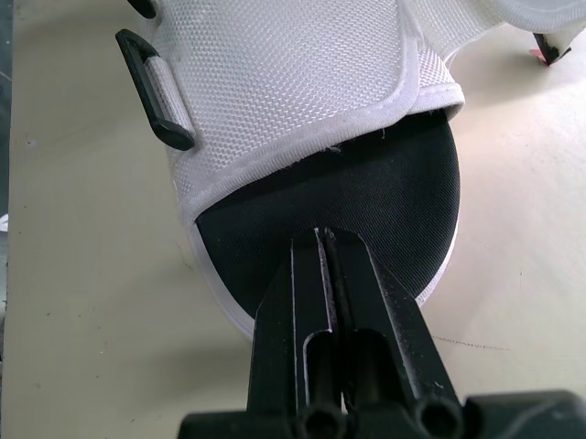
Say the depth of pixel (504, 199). Estimated at 137 mm.
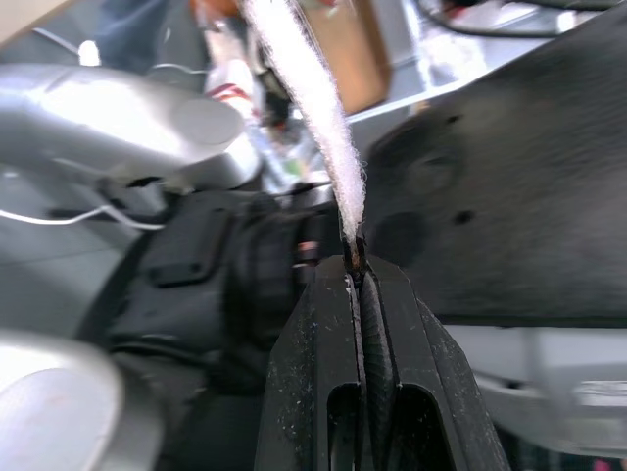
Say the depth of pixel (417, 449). Estimated at 60 mm.
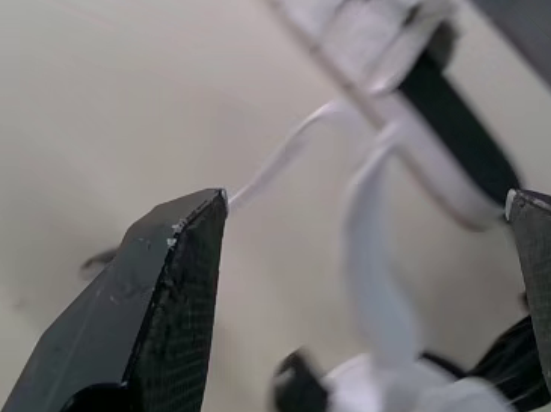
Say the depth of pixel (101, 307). Estimated at 69 mm.
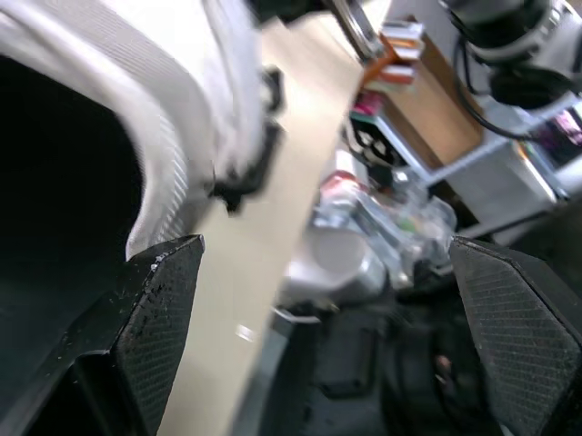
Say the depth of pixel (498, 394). Estimated at 76 mm.
